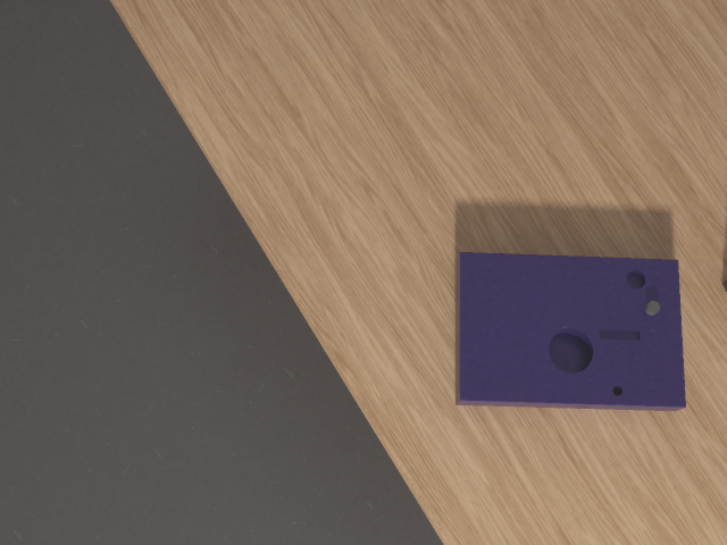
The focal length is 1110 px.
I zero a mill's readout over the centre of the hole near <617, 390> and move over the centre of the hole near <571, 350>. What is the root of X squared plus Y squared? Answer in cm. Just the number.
5.4

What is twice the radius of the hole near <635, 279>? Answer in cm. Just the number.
1.8

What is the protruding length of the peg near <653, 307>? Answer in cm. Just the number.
0.8

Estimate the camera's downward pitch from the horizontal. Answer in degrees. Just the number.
75

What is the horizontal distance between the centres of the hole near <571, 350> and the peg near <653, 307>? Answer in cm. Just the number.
8.6

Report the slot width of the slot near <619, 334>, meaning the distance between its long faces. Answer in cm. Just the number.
0.9

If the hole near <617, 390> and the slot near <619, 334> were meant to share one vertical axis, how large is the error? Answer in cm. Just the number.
5.1

